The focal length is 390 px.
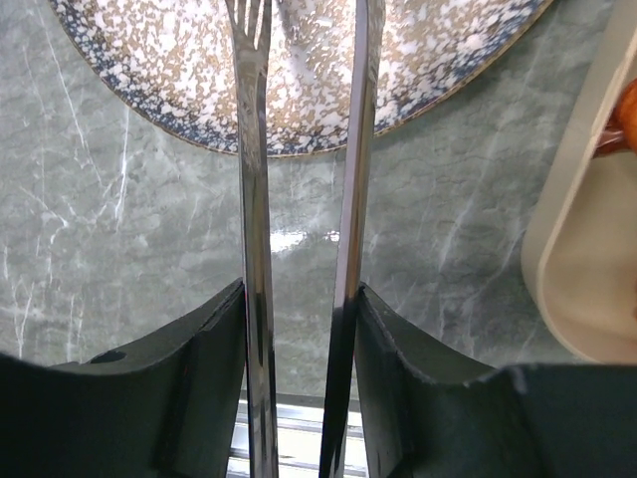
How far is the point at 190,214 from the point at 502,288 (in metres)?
0.18

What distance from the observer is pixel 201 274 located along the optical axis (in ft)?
0.81

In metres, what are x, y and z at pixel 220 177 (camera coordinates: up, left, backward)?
(0.037, 0.056, -0.225)

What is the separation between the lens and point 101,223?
25.8 centimetres

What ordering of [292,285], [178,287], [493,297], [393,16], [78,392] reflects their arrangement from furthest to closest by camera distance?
[178,287] > [292,285] > [493,297] > [393,16] > [78,392]

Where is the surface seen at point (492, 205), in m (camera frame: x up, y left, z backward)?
(0.017, -0.085, -0.188)

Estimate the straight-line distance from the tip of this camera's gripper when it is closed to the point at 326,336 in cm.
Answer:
9.1

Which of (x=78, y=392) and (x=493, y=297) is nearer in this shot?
(x=78, y=392)

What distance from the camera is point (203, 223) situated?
23.6 centimetres

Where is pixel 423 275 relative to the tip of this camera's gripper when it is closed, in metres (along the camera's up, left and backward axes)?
(0.000, -0.062, -0.056)

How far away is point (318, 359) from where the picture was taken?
0.24 meters

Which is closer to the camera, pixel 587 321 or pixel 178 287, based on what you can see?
pixel 587 321

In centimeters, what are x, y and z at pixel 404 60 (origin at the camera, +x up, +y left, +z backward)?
(8.1, -3.9, -17.3)

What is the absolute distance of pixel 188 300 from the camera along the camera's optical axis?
25.3 centimetres

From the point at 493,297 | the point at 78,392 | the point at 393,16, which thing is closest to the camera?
the point at 78,392

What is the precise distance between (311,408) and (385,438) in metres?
0.18

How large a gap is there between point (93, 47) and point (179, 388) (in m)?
0.21

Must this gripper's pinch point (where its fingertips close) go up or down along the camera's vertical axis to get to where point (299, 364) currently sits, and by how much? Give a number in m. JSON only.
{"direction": "down", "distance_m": 0.059}

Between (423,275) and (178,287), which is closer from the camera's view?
(423,275)

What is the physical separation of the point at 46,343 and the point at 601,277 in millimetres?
371

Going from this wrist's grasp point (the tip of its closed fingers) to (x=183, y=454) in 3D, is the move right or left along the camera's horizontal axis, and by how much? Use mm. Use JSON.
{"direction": "left", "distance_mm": 21}

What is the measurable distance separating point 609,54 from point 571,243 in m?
0.08

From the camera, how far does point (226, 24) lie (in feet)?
0.64

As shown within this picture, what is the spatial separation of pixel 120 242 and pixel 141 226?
22 millimetres

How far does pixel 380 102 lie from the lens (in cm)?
17.6

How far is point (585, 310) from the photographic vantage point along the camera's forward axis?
0.588 feet

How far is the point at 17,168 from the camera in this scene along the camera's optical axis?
0.878 ft
